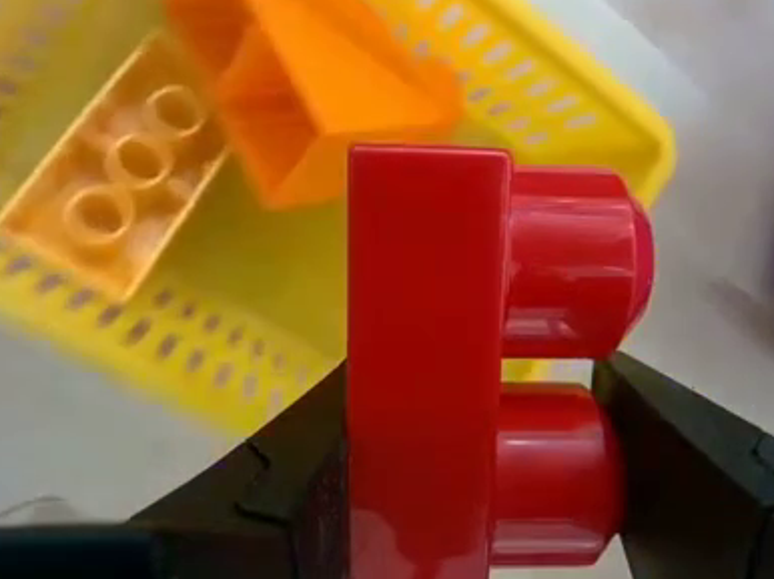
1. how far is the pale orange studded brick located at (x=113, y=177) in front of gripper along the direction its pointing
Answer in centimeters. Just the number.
5.1
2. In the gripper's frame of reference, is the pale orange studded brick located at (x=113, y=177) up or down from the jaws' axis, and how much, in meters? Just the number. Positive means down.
-0.026
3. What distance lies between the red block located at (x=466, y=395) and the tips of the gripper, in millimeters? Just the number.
32
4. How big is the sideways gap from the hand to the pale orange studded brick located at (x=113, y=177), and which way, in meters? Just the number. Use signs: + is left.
0.083
